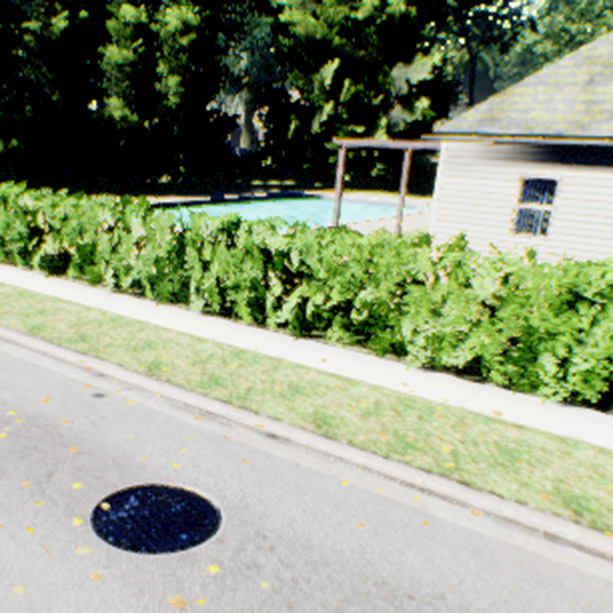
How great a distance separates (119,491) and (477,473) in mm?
3531

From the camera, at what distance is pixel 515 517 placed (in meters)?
5.87

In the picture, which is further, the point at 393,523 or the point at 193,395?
the point at 193,395

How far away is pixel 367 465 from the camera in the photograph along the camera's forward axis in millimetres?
6578

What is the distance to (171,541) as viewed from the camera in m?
4.96

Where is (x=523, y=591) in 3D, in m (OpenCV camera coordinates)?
(1.63, 2.19, 4.90)

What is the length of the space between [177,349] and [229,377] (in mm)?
1381

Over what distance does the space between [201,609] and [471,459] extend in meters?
3.58

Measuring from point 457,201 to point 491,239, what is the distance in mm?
1384

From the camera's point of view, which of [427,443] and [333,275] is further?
[333,275]

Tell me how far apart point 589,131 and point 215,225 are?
32.9ft

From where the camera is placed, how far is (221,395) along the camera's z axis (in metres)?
7.90

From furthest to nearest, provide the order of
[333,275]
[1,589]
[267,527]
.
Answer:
[333,275]
[267,527]
[1,589]

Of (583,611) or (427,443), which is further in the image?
(427,443)

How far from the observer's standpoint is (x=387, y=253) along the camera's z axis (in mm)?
9681

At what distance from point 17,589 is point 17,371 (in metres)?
4.78

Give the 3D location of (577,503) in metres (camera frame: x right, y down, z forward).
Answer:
(2.45, 1.86, 6.12)

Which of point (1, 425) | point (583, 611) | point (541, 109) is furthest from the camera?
point (541, 109)

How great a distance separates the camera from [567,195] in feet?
56.6

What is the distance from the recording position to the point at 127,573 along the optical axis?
4490 millimetres

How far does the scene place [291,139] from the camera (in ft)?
151

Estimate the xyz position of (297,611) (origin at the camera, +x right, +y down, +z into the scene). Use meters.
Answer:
(-0.07, 2.18, 4.33)

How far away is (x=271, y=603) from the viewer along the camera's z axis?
438 cm
